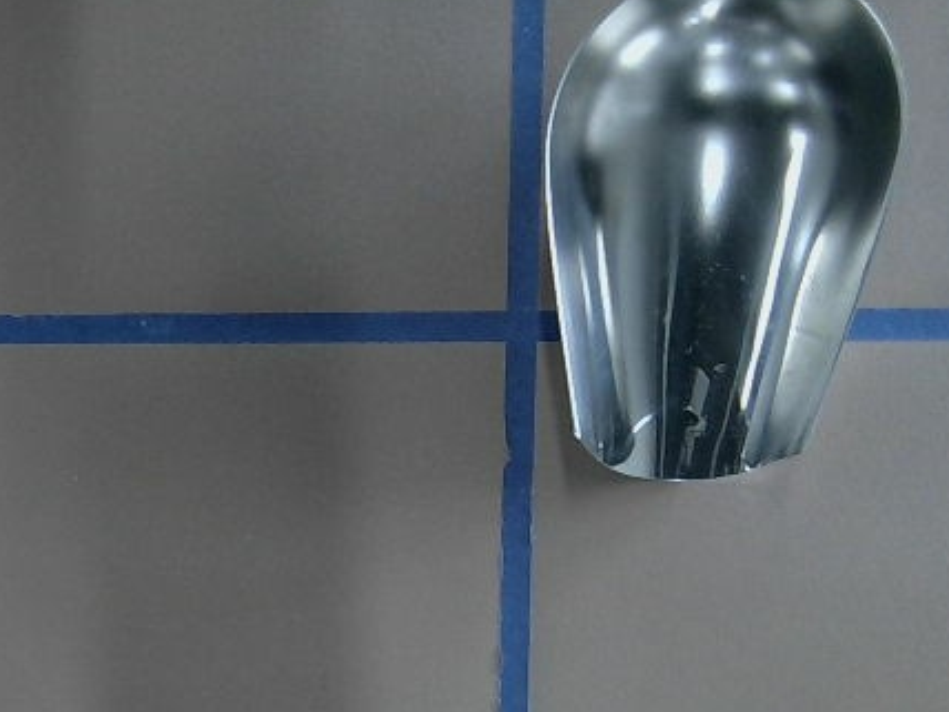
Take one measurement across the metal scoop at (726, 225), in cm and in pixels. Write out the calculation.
Actual size ≈ 9.1 cm
Edges: (550, 225), (879, 225)
Size in the image = 879 - 550 = 329 px
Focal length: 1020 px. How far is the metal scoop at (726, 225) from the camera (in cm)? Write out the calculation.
Distance = focal length × actual size / size in the image = 1020 × 9.1 / 329 = 28.2 cm
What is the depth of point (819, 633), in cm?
33.1
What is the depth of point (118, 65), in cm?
34.5
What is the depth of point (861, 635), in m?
0.33
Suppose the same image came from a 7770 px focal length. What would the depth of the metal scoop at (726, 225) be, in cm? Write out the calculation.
Distance = focal length × actual size / size in the image = 7770 × 9.1 / 329 = 214.9 cm
